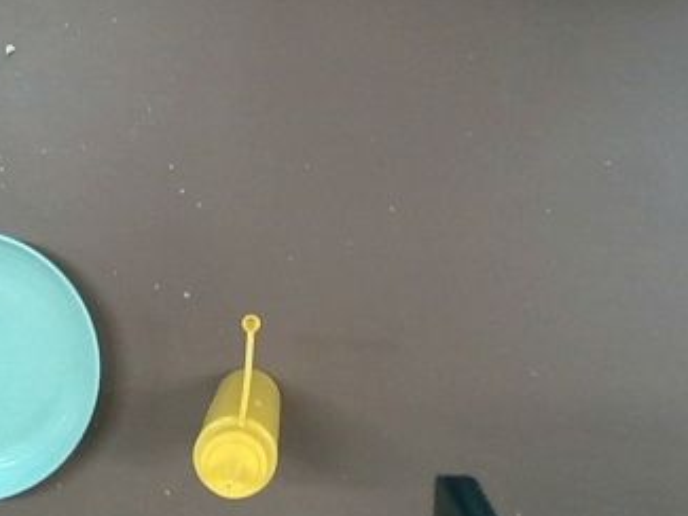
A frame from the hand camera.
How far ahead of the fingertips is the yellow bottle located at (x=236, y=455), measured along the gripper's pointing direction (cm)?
28.1

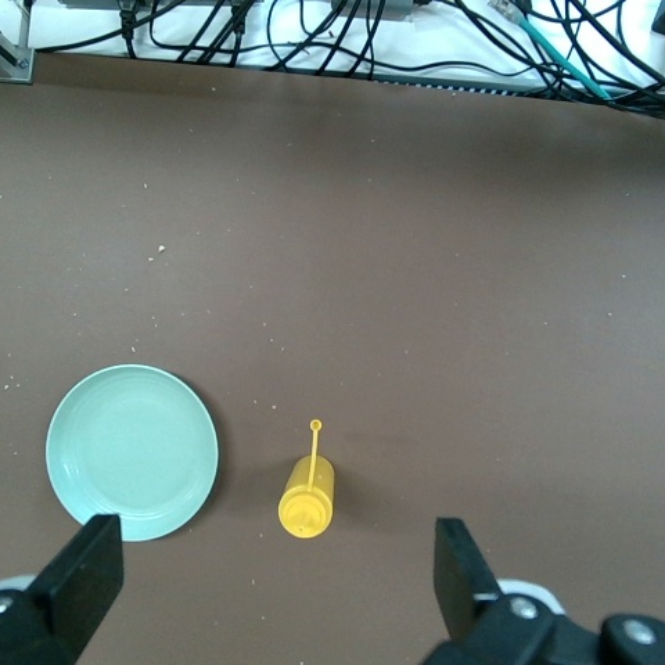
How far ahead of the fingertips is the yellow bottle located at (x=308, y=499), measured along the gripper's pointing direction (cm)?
29.1

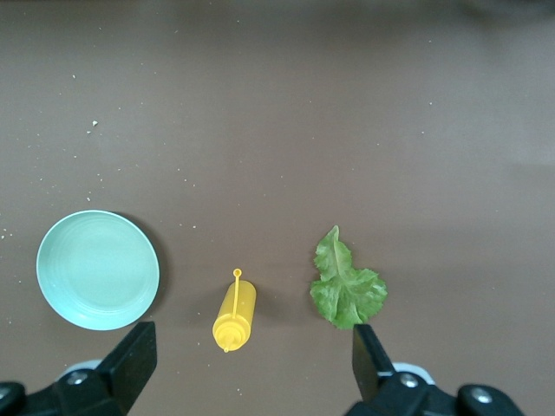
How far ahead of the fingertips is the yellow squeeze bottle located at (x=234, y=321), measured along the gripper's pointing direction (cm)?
23.9

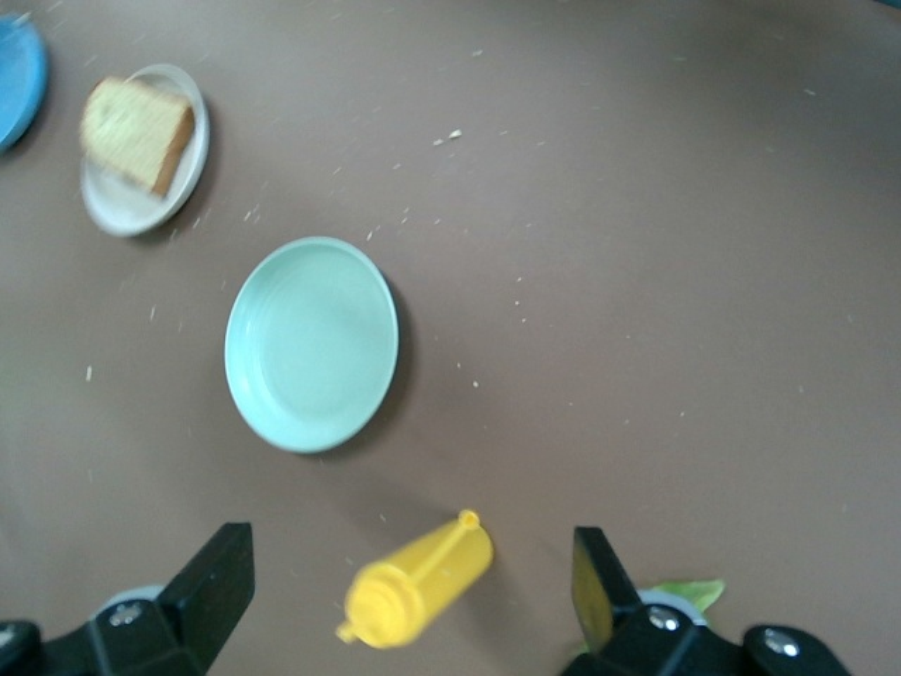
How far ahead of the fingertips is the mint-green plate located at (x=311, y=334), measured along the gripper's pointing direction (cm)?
37.3

